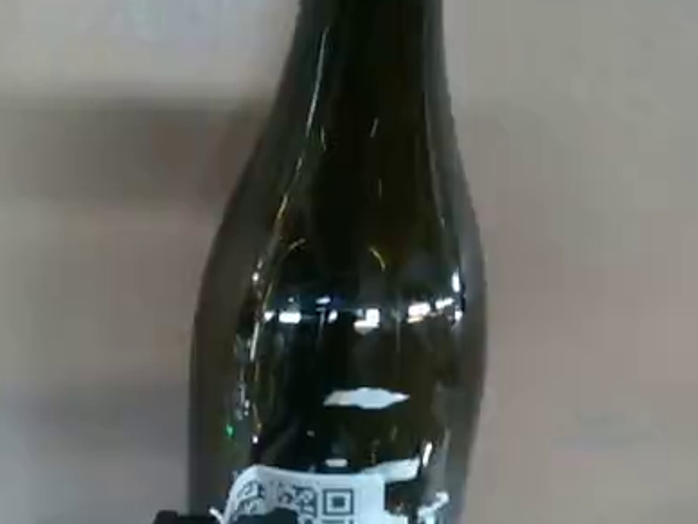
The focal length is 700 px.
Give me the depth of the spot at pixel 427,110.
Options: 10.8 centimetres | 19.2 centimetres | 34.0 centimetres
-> 19.2 centimetres
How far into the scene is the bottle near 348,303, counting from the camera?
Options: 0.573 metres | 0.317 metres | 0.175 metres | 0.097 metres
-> 0.175 metres
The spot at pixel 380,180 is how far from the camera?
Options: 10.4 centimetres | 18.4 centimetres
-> 18.4 centimetres
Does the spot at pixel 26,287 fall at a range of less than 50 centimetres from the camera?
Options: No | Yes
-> Yes
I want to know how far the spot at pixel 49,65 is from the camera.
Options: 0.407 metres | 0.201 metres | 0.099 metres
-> 0.201 metres
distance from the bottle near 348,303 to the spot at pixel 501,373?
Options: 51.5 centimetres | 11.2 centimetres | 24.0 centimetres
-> 11.2 centimetres
